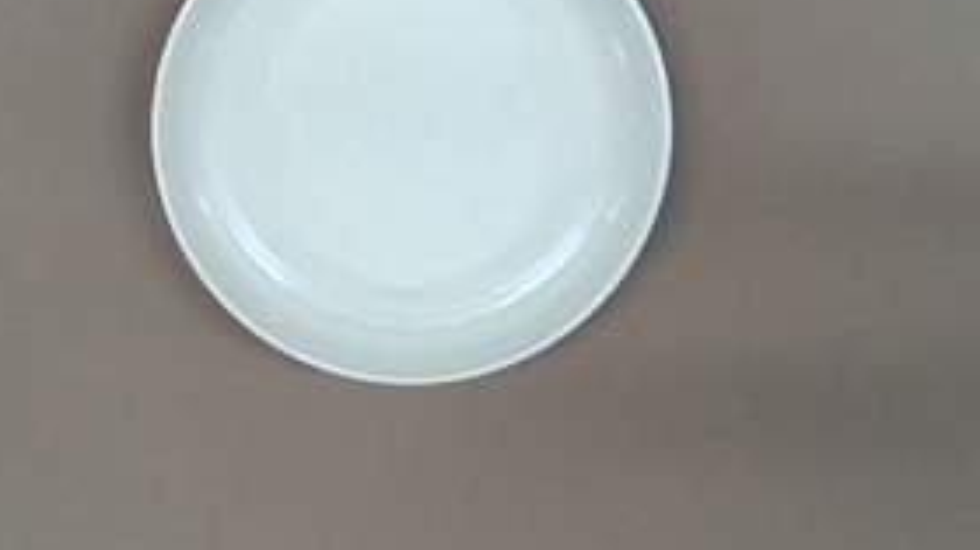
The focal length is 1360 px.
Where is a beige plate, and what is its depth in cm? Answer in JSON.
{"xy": [407, 127], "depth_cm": 53.7}
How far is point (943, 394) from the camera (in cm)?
57.5
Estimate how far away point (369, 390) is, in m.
0.571
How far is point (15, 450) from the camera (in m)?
0.576
